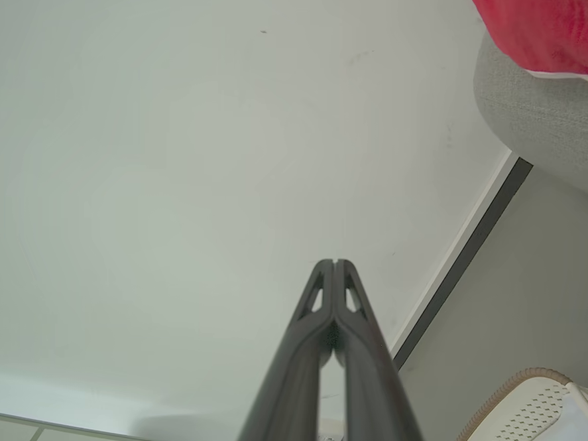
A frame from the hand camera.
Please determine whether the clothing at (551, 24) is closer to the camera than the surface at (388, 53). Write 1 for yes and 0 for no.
1
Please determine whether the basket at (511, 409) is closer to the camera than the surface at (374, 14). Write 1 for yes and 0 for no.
1
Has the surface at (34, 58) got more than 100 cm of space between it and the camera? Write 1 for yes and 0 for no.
0
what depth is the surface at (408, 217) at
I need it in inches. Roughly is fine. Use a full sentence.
The camera is separated from the surface at (408, 217) by 27 in.
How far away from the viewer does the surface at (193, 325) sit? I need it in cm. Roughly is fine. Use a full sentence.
The surface at (193, 325) sits 85 cm from the camera.
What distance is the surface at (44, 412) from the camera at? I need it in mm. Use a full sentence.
The z-distance from the camera to the surface at (44, 412) is 1006 mm.
